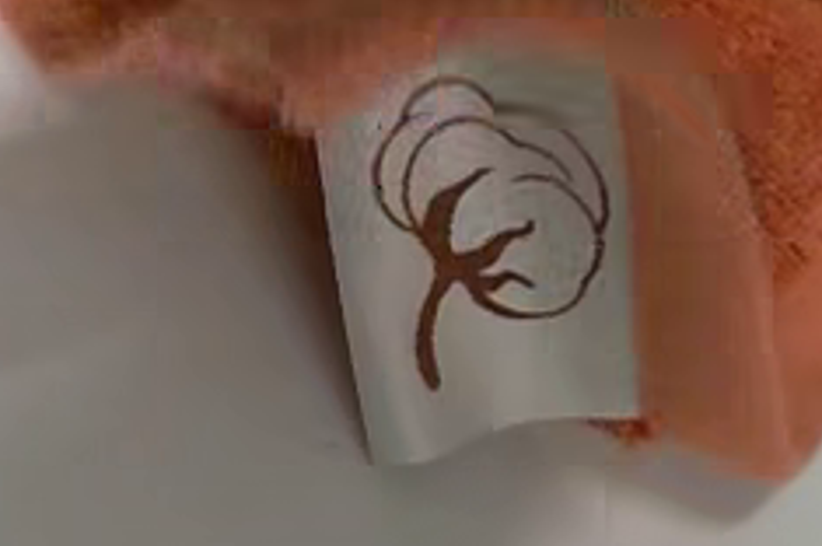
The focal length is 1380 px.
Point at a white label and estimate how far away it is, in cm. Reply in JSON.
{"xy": [491, 253], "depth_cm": 16.5}
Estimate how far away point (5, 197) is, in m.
0.164
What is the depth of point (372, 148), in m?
0.162
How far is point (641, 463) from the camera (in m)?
0.179
